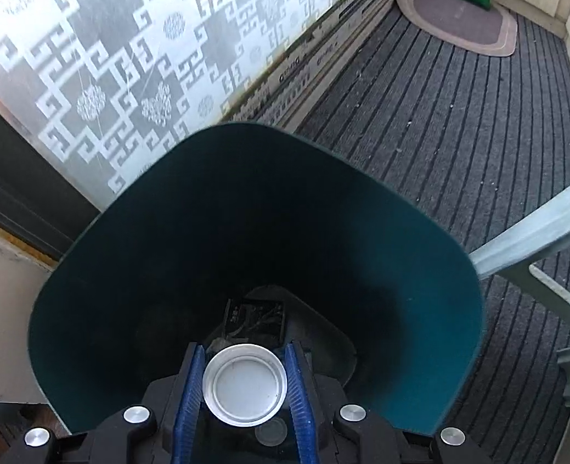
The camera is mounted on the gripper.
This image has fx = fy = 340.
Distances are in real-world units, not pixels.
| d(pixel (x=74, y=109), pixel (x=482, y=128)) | 67.0 centimeters. |
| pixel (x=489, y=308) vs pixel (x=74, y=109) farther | Pixel (x=489, y=308). |
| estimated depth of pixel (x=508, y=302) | 42.7 centimeters. |
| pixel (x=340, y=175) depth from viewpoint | 20.6 centimeters. |
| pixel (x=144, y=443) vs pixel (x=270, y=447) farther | Pixel (x=270, y=447). |
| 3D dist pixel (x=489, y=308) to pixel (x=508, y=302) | 4.0 centimeters. |
